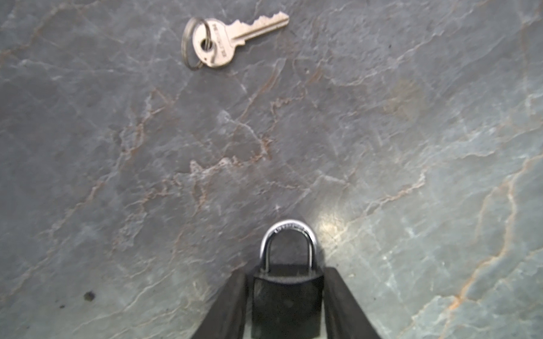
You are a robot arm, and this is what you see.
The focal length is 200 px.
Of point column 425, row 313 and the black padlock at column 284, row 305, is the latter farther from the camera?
No.
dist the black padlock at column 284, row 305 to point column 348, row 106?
Around 8.6 cm.
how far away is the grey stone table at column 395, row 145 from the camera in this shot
9.7 cm or so.
